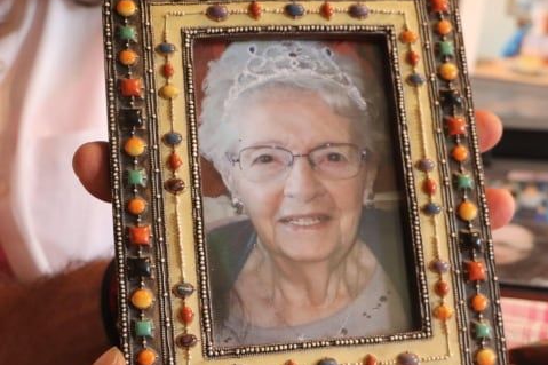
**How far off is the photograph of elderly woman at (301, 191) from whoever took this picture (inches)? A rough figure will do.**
Its depth is about 21in.

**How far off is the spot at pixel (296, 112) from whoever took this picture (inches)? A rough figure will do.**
Its depth is about 22in.

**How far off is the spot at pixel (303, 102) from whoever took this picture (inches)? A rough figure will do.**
Its depth is about 22in.

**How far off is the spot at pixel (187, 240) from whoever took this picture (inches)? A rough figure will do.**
Its depth is about 20in.

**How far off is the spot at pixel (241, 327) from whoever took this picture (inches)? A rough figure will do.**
Its depth is about 21in.

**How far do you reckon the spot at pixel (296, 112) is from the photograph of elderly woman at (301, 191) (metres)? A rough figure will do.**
approx 0.03m

